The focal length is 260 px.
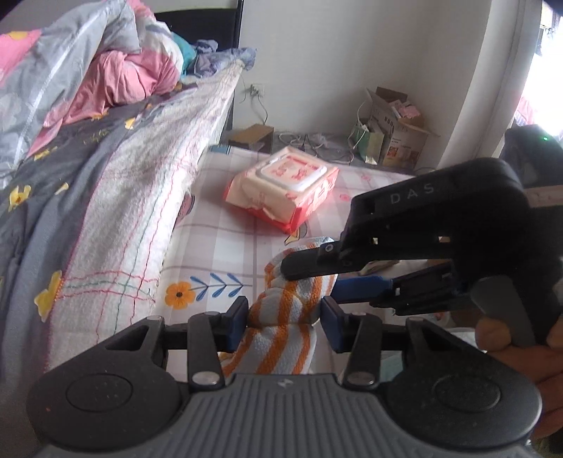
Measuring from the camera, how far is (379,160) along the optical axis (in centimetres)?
169.5

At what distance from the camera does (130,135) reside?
49.0 centimetres

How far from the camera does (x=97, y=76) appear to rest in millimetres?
557

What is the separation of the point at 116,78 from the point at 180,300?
0.771 m

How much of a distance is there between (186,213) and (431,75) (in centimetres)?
190.8

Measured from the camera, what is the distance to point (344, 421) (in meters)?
0.046

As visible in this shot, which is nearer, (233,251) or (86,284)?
(86,284)

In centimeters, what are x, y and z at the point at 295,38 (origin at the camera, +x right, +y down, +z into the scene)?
(7.1, -134.0, 136.8)

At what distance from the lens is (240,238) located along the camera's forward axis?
363mm

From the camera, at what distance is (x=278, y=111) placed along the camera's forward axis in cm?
174.5

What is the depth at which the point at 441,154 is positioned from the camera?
143.3 cm

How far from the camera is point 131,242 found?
0.806 feet

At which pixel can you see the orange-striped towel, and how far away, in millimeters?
[292, 317], 139 millimeters

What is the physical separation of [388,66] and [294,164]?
5.748 feet

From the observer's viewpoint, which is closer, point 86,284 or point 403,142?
point 86,284

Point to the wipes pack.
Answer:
[282, 192]

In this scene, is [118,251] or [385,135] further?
[385,135]

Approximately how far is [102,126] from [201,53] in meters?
1.021

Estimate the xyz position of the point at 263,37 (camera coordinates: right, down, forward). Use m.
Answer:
(-0.143, -1.335, 1.352)
